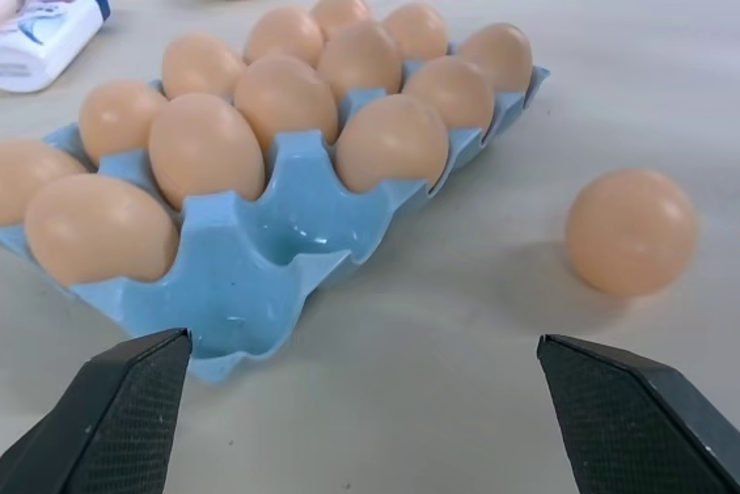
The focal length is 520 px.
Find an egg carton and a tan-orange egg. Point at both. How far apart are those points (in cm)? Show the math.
Egg carton: at (253, 258), depth ≈ 16.3 cm
Tan-orange egg: at (634, 223), depth ≈ 16.0 cm
Difference across the image ≈ 12.0 cm
Depth difference = 16.3 − 16.0 = 0.3 cm
Distance = √(difference across the image² + depth difference²) = √(12.0² + 0.3²) = 12.0 cm
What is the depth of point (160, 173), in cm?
17.6
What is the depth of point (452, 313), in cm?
18.1
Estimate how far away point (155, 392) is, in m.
0.08
